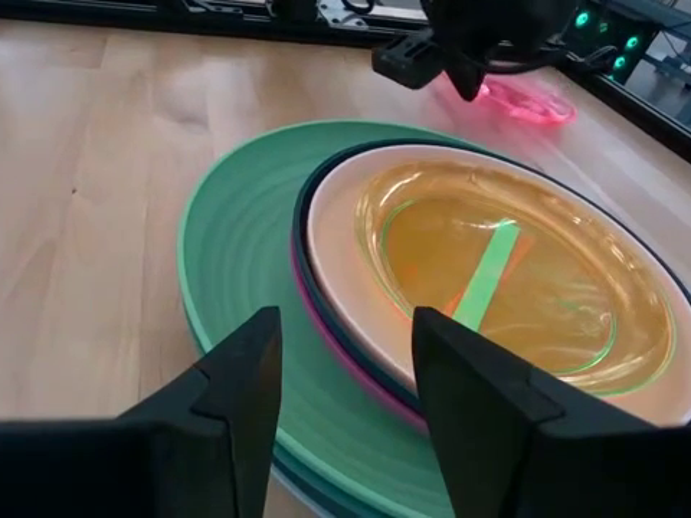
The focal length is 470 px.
**Question:** Measure how far the spot at pixel x=622, y=38 and the spot at pixel x=645, y=190 are from each other. Use cm. A rough figure will do.
**Answer:** Best guess: 307 cm.

**Question:** Estimate, in the real 3D scene, the distance from the spot at pixel x=671, y=95 to the spot at pixel x=573, y=213. Use cm. A rough figure will do.
**Answer:** About 369 cm, straight-line.

**Question:** How far is the spot at pixel x=288, y=192 beyond the spot at pixel x=307, y=327 as seen from the camera (cm)? A rough figure will do.
**Answer:** Close to 5 cm.

**Question:** Depth estimate for the spot at pixel x=573, y=213, please. Use cm. A rough figure will do.
**Answer:** About 28 cm.

**Question:** The spot at pixel x=671, y=95 is it farther from camera than the spot at pixel x=254, y=498? Yes or no?
**Answer:** yes

